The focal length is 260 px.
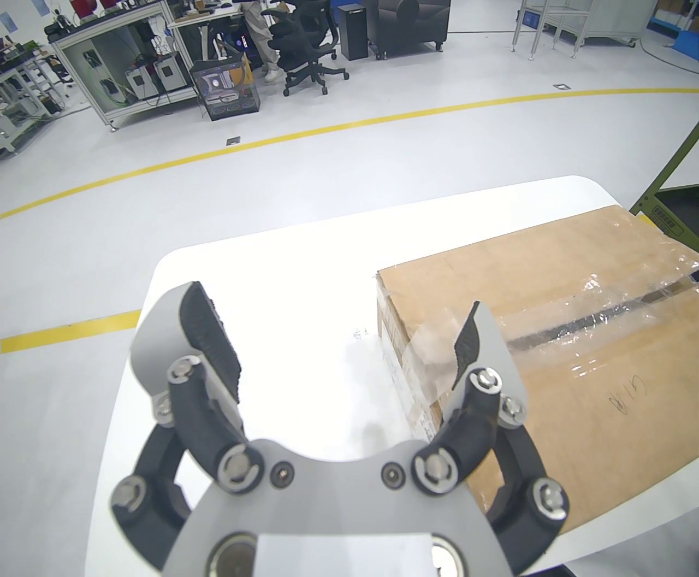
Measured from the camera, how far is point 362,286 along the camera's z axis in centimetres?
46.7

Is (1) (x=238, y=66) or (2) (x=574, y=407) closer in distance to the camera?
(2) (x=574, y=407)

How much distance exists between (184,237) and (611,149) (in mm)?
2925

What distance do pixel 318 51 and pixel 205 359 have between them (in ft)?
10.70

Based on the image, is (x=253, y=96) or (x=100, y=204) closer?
(x=100, y=204)

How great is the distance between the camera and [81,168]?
2.26 m

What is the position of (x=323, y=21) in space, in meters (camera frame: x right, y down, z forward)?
(-0.146, -2.452, 2.216)

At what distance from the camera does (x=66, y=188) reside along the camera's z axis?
2088mm

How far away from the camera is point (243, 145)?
209.5 cm

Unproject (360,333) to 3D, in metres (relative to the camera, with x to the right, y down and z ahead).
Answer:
(0.034, 0.067, 0.418)

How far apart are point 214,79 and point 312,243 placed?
8.883 ft

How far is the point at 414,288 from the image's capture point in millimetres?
261

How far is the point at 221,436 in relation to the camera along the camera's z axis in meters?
0.06

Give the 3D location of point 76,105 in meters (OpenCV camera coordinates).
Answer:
(-3.861, -2.719, 3.407)

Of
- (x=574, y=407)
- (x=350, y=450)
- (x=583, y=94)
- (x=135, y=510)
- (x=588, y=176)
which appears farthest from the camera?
(x=583, y=94)

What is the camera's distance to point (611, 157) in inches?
62.85

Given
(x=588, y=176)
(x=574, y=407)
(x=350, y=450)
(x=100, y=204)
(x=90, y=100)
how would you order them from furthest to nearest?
1. (x=90, y=100)
2. (x=100, y=204)
3. (x=588, y=176)
4. (x=350, y=450)
5. (x=574, y=407)

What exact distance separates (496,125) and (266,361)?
7.887ft

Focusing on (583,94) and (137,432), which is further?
(583,94)

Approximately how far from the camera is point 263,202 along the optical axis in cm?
164.5

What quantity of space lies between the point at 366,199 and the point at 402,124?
3.127 ft

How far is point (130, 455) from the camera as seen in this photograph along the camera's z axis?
1.153 feet

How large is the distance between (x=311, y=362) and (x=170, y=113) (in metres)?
3.54
